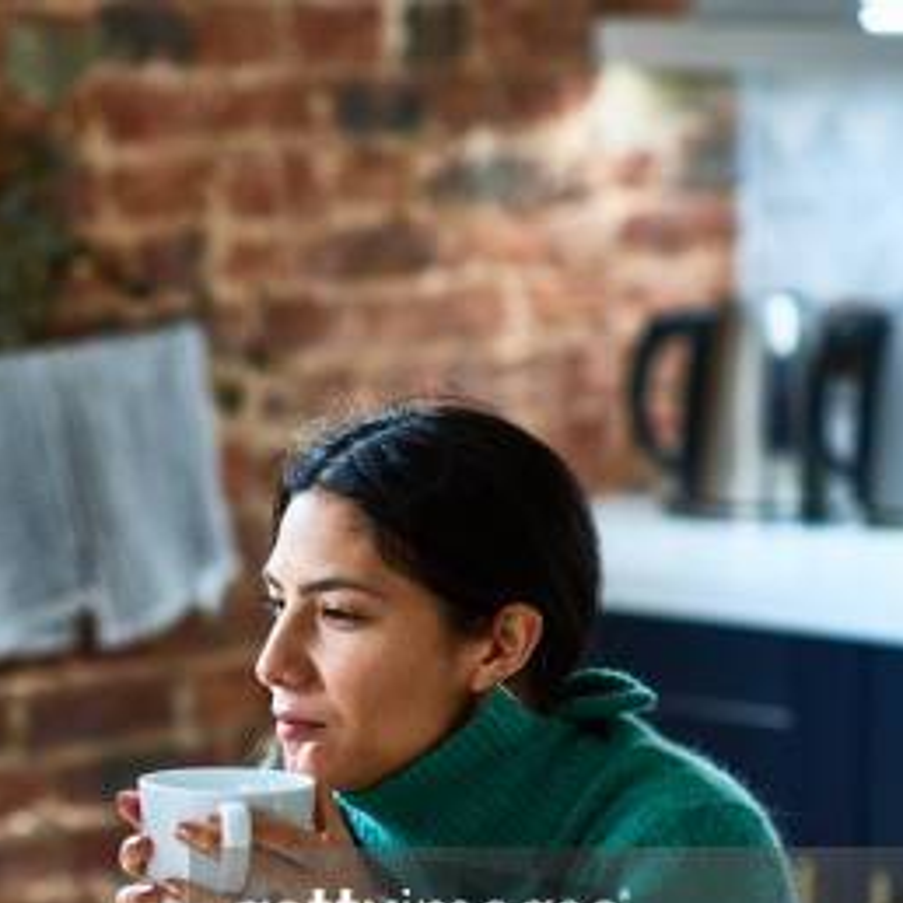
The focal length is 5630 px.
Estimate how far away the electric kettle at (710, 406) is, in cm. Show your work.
Opposite edges: (734, 297), (734, 520)
True size ≈ 21.4 cm
Size in the image = 520 − 297 = 223 px
Depth = focal length × true size / size in the image = 5630 × 21.4 / 223 = 540.3 cm
